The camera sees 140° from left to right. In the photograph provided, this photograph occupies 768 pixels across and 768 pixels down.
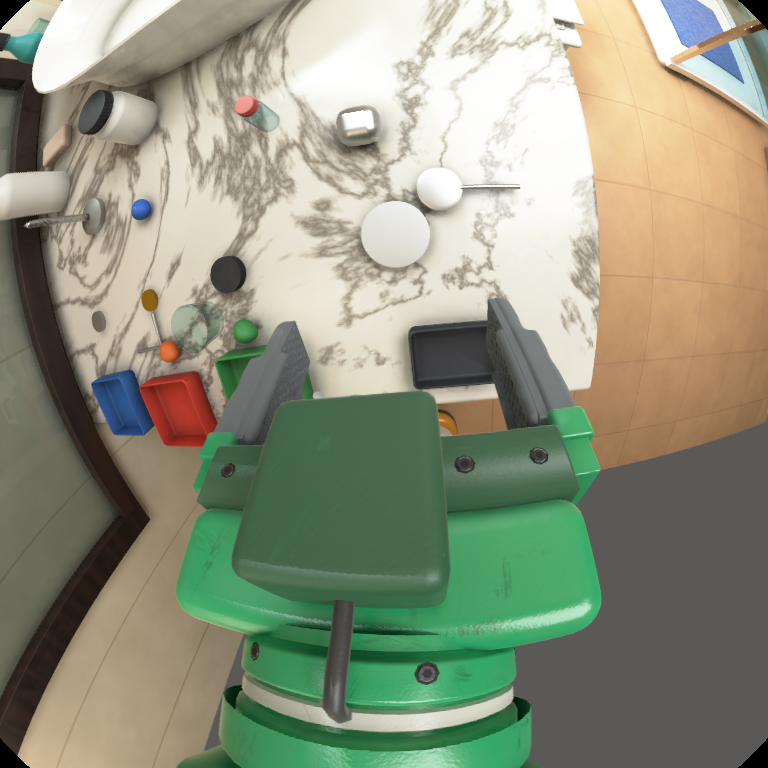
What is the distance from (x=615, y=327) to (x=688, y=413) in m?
0.897

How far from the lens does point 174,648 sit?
0.503 meters

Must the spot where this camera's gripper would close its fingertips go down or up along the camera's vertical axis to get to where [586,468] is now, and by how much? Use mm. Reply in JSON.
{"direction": "down", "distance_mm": 49}

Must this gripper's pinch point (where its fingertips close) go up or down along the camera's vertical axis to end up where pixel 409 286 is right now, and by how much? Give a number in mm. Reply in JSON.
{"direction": "up", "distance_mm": 78}

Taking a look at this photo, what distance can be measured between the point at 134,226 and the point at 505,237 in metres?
0.485

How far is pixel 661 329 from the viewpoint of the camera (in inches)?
42.15

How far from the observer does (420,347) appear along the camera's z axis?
351mm

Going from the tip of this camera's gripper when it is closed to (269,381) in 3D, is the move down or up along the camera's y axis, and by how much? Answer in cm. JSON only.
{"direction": "down", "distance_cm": 2.6}

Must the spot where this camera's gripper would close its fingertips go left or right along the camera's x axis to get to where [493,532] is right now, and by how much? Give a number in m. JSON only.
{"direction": "right", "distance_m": 0.017}

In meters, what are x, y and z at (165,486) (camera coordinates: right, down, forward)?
(-0.588, 0.276, 0.675)

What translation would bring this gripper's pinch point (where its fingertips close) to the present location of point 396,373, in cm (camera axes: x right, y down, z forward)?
(1.0, 1.4, 21.5)

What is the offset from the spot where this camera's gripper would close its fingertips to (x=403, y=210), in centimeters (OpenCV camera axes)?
(1.5, -14.7, 12.7)

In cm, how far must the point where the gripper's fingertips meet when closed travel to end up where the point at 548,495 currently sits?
11.5

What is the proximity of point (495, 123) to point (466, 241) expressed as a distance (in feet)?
0.469

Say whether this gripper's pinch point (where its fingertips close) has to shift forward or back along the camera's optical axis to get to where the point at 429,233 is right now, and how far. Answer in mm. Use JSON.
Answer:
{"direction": "forward", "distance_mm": 135}

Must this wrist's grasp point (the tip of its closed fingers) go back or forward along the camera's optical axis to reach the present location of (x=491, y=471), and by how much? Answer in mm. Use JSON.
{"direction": "back", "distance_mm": 91}

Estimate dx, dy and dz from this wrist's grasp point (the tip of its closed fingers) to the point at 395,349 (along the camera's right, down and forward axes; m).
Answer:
(0.009, -0.013, 0.202)

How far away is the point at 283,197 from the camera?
0.956 feet

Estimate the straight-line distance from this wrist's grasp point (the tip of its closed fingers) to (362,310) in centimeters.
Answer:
19.6

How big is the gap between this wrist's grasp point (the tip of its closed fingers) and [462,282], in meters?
0.199
